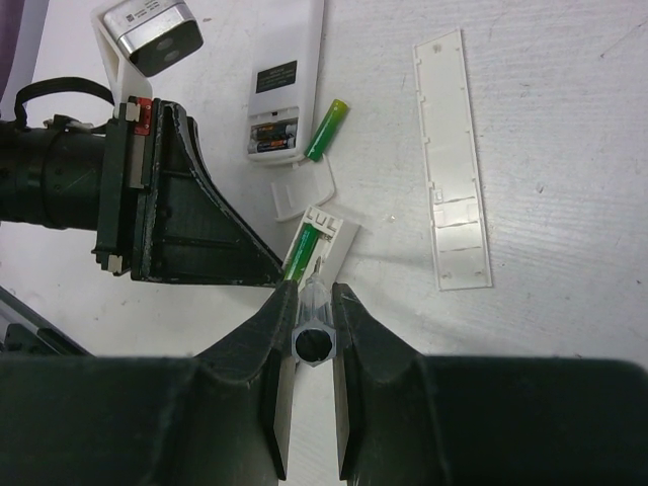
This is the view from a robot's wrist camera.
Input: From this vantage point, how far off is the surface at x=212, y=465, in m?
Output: 0.043m
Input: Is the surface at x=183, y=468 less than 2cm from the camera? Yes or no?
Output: no
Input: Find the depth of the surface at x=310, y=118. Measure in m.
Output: 0.273m
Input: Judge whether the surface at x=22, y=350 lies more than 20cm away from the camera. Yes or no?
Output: yes
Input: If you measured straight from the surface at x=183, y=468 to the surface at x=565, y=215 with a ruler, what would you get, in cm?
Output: 20.3cm
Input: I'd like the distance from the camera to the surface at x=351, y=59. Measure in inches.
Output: 10.6in
